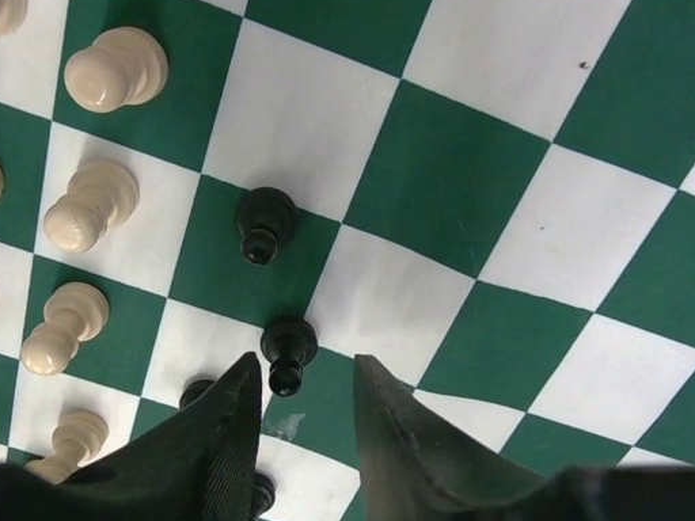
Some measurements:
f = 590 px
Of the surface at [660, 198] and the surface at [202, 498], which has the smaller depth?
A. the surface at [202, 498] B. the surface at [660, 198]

A

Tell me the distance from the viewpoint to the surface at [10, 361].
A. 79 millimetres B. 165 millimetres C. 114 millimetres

B

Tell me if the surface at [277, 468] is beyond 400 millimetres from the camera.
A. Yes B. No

B

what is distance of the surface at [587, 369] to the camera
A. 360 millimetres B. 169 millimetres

B

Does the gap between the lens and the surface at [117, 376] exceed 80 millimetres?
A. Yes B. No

A

